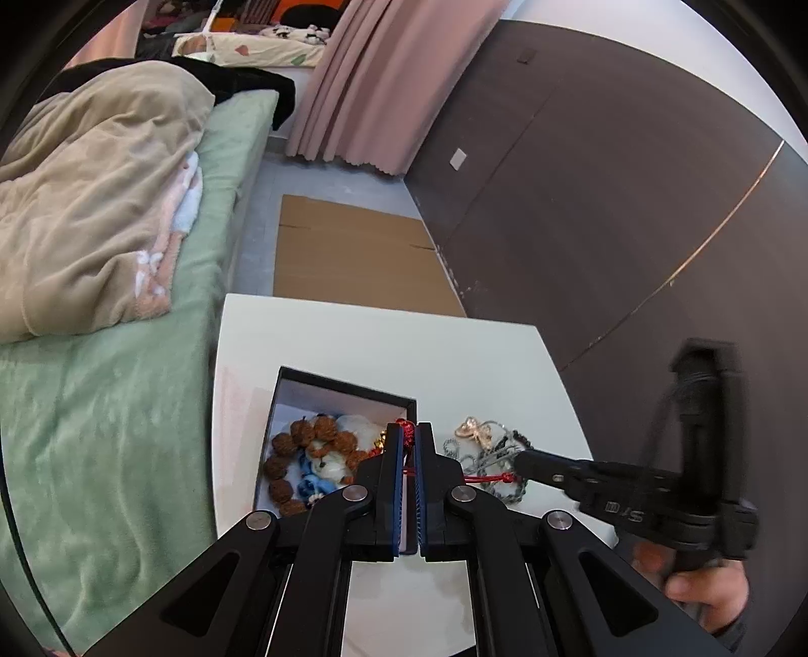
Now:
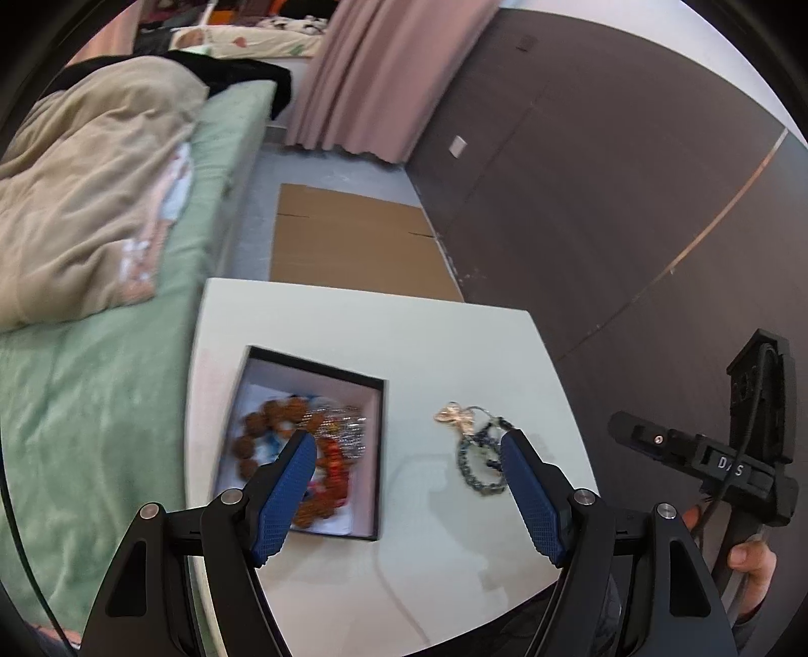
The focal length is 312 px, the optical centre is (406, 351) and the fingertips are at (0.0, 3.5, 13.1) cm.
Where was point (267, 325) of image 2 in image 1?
[287, 343]
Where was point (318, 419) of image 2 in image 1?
[348, 438]
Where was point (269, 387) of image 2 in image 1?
[297, 407]
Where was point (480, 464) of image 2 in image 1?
[499, 476]
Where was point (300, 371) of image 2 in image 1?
[329, 391]
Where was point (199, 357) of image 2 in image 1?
[220, 375]
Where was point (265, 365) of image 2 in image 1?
[295, 385]
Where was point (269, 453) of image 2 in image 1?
[301, 473]
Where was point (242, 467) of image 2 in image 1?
[273, 488]
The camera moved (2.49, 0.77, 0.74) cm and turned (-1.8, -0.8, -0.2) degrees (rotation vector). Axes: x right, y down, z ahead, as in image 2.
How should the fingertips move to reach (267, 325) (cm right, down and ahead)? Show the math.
In image 1: (287, 343)
Lens distortion: too large to triangulate
Depth by eye ≈ 27.3 cm
Right of the camera ≈ -13.2 cm
Down from the camera ≈ -2.4 cm
Offset = (right, down, depth) - fingertips = (-13.2, -2.4, 27.3) - (0.0, 3.5, 13.1) = (-13.2, -5.9, 14.2) cm
Would closing now pinch that exact spot? no
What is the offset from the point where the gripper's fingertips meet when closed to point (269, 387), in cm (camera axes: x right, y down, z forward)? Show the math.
In image 1: (297, 407)
Lens distortion: too large to triangulate
Depth by eye ≈ 23.8 cm
Right of the camera ≈ -11.3 cm
Down from the camera ≈ 3.0 cm
Offset = (right, down, depth) - fingertips = (-11.3, 3.0, 23.8) - (0.0, 3.5, 13.1) = (-11.3, -0.5, 10.7) cm
Would closing now pinch that exact spot? no
